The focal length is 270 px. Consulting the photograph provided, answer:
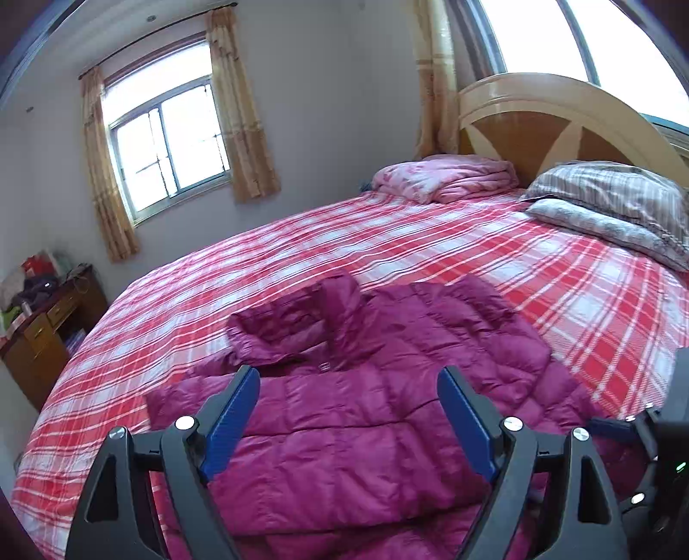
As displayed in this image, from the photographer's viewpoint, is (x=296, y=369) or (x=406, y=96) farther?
(x=406, y=96)

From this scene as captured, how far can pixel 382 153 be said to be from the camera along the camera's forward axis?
2.075 m

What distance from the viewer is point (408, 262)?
1.773 feet

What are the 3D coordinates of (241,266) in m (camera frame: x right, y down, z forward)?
(-0.322, -0.094, 0.772)

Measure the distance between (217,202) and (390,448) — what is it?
2.161 meters

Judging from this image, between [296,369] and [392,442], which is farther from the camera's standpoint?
[296,369]

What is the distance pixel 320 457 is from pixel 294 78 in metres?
2.412

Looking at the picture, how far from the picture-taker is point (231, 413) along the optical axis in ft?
0.271

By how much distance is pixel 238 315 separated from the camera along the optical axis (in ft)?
1.240

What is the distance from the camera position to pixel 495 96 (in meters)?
0.811

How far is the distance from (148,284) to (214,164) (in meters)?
1.362

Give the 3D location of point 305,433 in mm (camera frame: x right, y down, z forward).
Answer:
(-36, 120, 209)

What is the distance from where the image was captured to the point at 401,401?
229mm

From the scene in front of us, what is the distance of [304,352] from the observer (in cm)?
33.4

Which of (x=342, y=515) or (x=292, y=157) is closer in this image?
(x=342, y=515)

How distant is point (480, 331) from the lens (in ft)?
0.912

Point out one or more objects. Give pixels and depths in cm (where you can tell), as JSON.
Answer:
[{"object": "wooden headboard", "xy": [560, 125]}, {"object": "folded pink quilt", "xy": [448, 177], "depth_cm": 89.1}]

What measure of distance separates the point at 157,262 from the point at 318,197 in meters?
1.485
